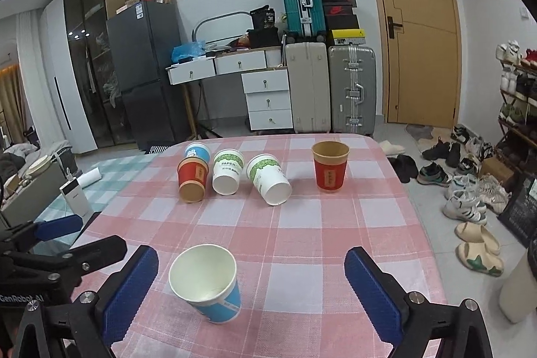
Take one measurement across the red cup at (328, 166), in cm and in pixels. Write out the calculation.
Real span ≈ 5.9 cm
Edges: (314, 166), (346, 166)
Span in pixels = 346 - 314 = 32 px
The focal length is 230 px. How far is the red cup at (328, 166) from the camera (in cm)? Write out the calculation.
Distance from the camera = focal length * real span / span in pixels = 230 * 5.9 / 32 = 42.4 cm
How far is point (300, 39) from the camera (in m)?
1.393
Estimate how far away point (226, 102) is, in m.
2.217
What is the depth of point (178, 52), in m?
1.735
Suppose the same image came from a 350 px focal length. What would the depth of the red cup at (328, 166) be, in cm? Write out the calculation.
Distance from the camera = focal length * real span / span in pixels = 350 * 5.9 / 32 = 64.5 cm
